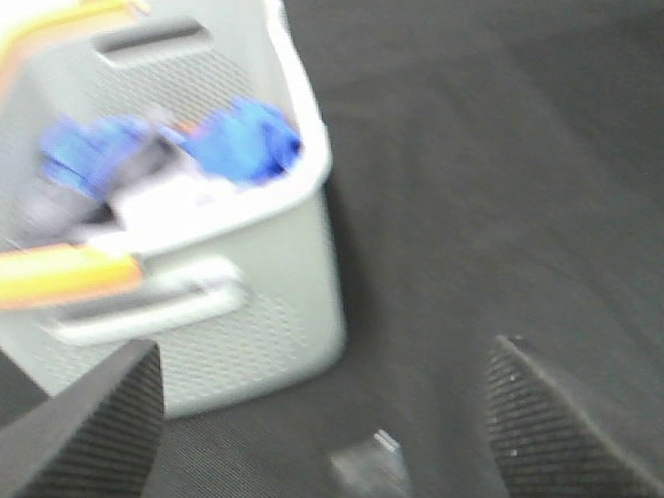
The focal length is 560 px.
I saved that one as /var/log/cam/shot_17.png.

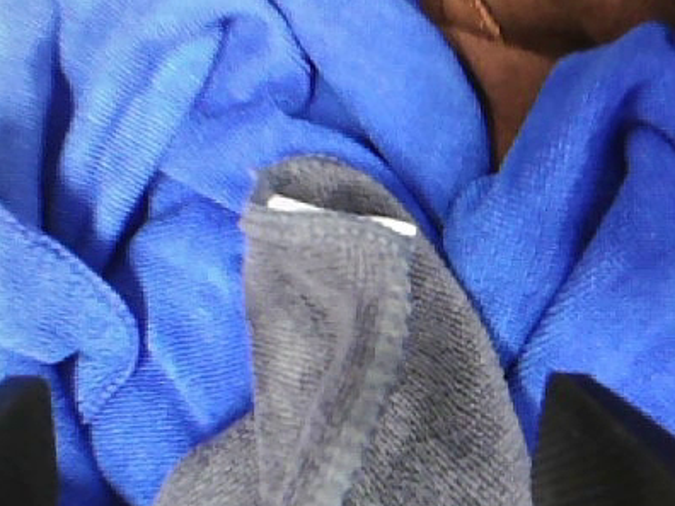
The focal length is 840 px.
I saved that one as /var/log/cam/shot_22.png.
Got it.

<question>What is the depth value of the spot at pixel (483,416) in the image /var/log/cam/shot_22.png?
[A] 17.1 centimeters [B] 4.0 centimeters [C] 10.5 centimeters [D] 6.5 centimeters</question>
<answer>A</answer>
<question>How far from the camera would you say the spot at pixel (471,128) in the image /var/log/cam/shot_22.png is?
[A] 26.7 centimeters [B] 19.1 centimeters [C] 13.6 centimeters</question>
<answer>B</answer>
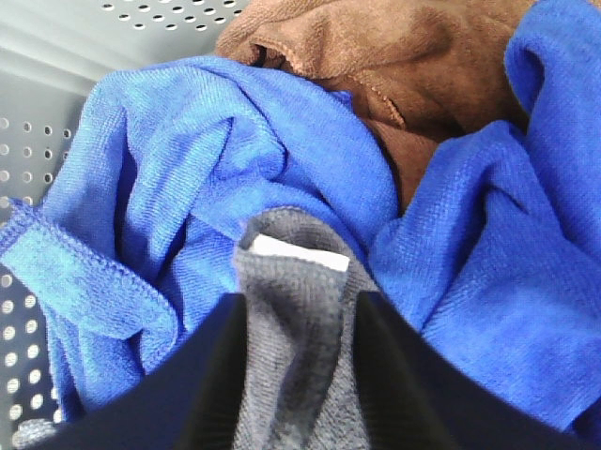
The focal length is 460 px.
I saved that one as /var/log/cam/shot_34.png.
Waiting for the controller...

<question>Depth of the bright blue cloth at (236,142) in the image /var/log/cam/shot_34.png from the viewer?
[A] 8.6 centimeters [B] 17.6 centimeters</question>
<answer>B</answer>
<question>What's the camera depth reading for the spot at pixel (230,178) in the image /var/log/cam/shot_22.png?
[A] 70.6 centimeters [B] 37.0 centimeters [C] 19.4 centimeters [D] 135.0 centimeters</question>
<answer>C</answer>
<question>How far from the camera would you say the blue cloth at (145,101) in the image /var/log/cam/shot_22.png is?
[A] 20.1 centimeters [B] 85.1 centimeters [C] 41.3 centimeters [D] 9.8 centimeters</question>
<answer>A</answer>
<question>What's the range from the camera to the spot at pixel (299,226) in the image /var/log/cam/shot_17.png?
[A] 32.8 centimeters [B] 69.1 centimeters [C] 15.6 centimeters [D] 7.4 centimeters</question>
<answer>A</answer>
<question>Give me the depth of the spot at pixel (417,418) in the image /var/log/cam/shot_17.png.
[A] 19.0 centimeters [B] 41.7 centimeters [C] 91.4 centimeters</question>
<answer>B</answer>
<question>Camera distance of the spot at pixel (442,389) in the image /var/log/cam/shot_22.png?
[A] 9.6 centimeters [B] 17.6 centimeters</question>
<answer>B</answer>
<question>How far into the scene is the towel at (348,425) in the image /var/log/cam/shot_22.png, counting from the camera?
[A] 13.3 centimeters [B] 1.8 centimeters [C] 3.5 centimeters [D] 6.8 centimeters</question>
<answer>A</answer>
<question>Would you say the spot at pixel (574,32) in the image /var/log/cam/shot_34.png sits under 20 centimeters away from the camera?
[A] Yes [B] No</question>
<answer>A</answer>
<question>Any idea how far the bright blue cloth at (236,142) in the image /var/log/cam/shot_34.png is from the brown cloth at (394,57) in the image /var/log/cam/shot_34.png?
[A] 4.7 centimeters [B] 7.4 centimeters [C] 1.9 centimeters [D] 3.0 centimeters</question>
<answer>B</answer>
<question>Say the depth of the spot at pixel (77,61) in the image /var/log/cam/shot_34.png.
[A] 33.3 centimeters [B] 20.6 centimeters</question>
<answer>B</answer>
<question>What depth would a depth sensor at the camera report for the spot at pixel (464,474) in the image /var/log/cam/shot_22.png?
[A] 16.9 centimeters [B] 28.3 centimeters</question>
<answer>A</answer>
